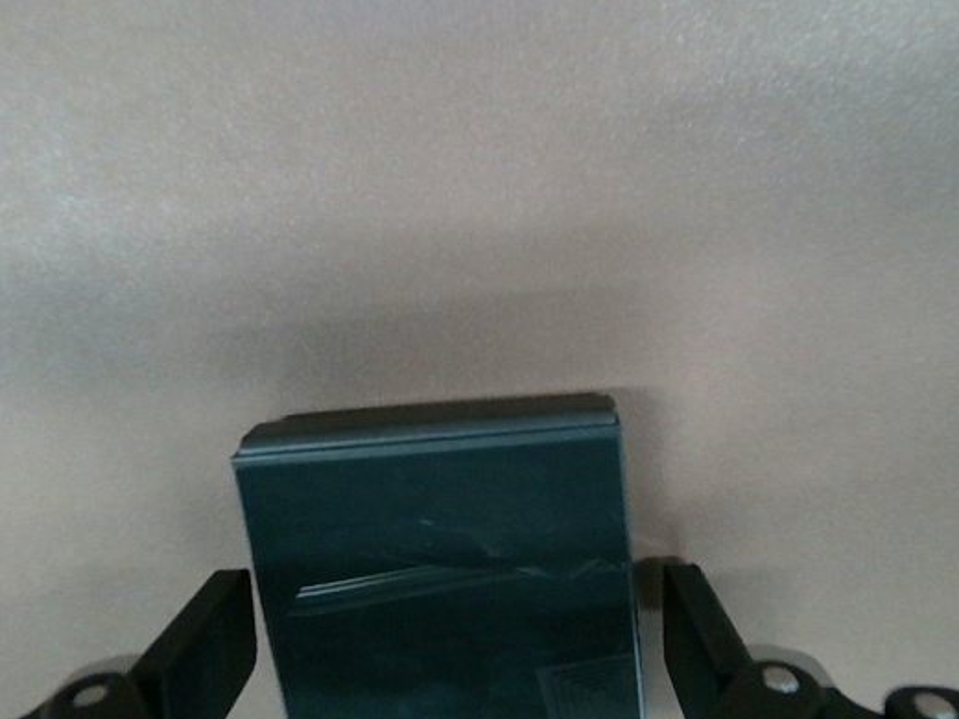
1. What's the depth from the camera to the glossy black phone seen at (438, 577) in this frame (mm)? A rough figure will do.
Maybe 132 mm.
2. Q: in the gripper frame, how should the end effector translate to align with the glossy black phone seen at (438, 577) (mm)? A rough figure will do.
It needs 2 mm to the left and 16 mm up.
